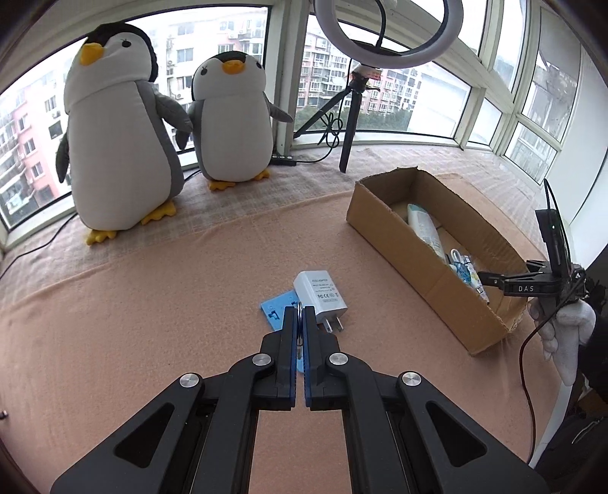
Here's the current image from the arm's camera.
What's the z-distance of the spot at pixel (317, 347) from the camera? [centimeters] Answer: 8.7 centimeters.
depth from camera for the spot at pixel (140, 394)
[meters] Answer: 0.138 meters.
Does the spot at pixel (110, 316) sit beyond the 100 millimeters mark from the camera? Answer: Yes.
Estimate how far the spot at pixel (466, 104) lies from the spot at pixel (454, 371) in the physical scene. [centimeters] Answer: 106.4 centimeters.
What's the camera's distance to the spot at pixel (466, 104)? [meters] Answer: 0.662 meters.
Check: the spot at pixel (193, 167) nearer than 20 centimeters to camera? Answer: No.
